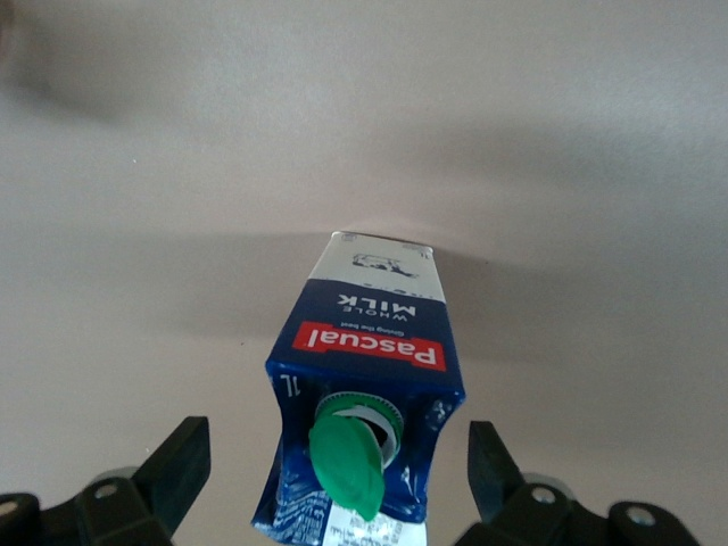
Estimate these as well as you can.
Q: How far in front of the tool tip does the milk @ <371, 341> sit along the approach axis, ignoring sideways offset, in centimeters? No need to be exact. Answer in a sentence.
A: Measured along the approach axis, the fingertips are short of the milk @ <371, 341> by 1 cm.
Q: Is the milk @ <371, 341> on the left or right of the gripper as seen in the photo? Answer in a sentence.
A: Compared with the jaws, the milk @ <371, 341> is off to the right.
